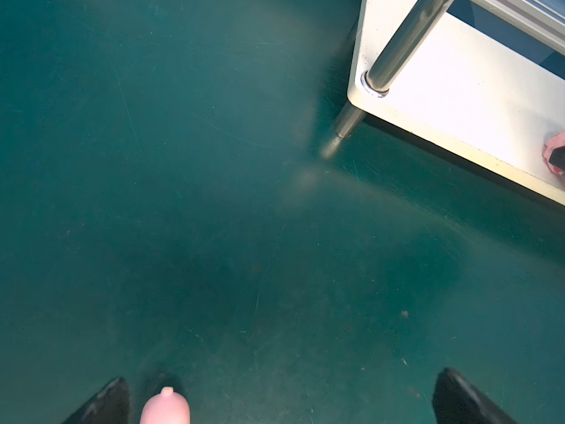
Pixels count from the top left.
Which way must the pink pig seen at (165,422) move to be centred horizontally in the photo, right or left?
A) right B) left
A
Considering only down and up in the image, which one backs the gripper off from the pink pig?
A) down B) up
B
